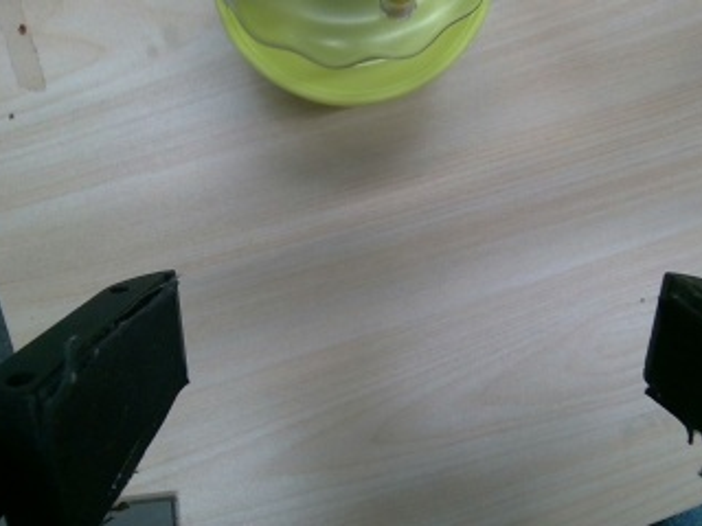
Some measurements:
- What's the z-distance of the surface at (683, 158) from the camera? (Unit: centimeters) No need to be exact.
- 19 centimeters
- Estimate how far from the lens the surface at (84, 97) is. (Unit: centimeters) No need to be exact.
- 18 centimeters
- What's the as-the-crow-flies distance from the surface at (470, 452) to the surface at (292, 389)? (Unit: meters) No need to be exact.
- 0.07 meters
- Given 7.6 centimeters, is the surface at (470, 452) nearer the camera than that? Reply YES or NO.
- NO
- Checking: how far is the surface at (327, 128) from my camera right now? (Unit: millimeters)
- 184 millimeters
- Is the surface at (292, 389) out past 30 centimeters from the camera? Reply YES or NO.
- NO
